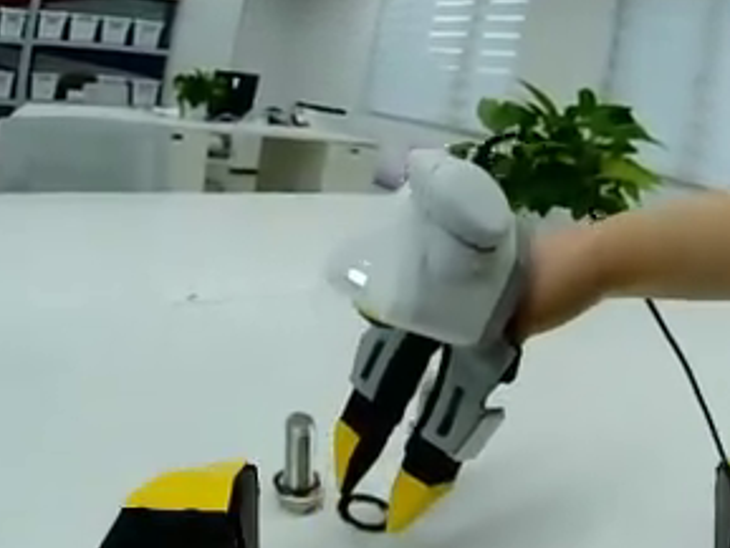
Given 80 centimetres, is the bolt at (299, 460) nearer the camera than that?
Yes

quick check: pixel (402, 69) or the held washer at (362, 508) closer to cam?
The held washer at (362, 508)

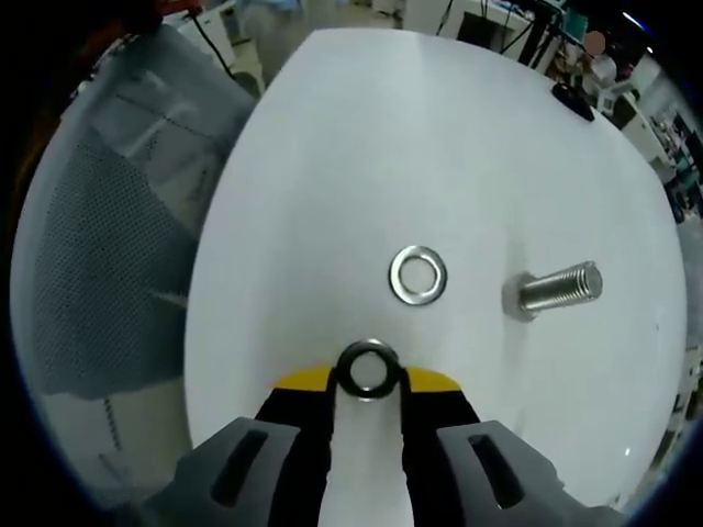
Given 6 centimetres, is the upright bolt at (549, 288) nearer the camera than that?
No

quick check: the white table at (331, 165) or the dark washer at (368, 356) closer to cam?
The dark washer

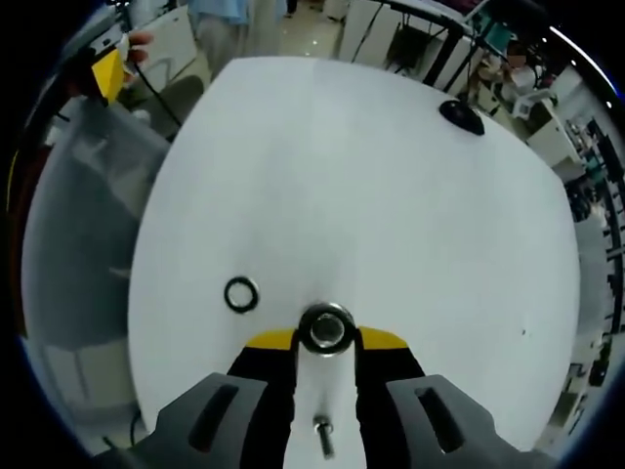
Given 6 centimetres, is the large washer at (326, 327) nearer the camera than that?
No

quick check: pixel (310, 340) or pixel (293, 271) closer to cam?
Pixel (310, 340)

